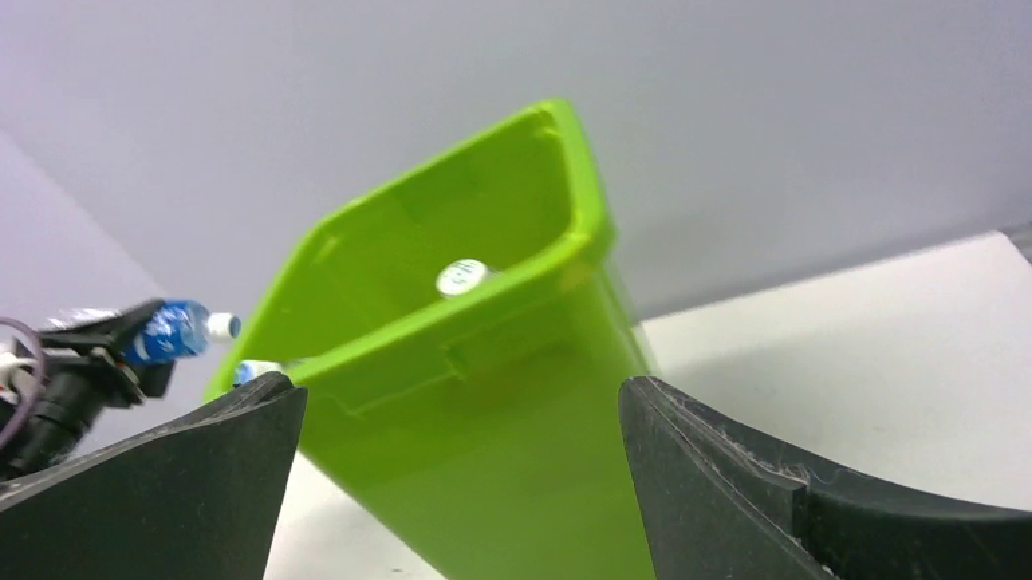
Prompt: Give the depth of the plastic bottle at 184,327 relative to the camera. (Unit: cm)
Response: The depth is 60.6 cm.

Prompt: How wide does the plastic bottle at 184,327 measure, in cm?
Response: 6.3 cm, roughly.

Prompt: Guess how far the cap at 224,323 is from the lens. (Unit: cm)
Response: Somewhere near 62.7 cm.

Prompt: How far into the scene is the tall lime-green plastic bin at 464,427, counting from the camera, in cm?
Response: Its depth is about 38.5 cm.

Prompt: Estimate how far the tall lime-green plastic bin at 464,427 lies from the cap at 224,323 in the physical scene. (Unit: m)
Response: Straight line: 0.362 m.

